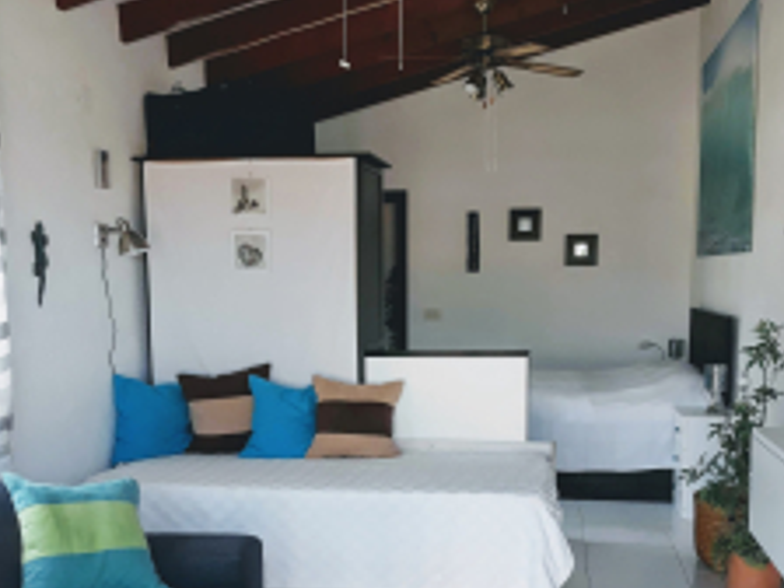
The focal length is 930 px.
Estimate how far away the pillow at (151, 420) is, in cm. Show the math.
Edge pixels: (115, 374), (115, 465)
Physical span ~ 43.6 cm
Span in pixels = 465 - 374 = 91 px
Distance from the camera = focal length * physical span / span in pixels = 930 * 43.6 / 91 = 445.6 cm
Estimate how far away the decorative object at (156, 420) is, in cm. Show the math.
Edge pixels: (115, 374), (114, 465)
Physical span ~ 43.6 cm
Span in pixels = sqrt((115 - 114)**2 + (465 - 374)**2) = 91 px
Distance from the camera = focal length * physical span / span in pixels = 930 * 43.6 / 91 = 445.6 cm
